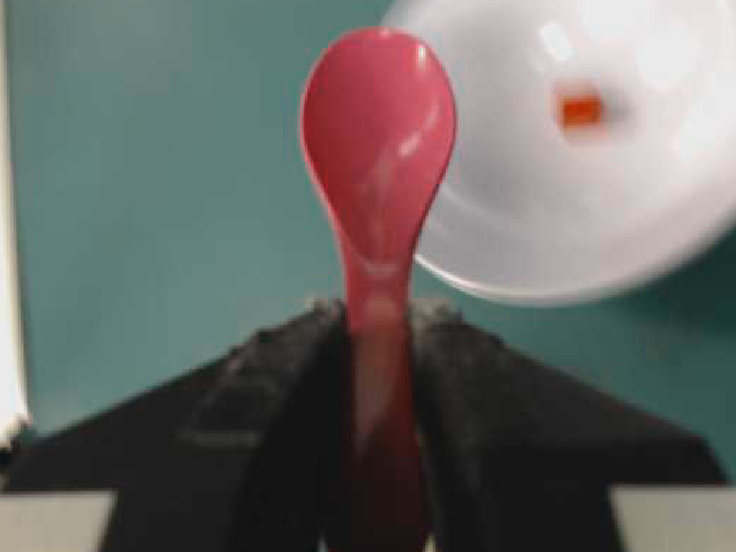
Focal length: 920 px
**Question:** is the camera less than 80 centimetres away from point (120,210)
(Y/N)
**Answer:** Y

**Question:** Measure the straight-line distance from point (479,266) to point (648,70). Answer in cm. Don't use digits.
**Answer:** eleven centimetres

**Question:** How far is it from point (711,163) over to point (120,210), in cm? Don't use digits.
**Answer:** thirty-two centimetres

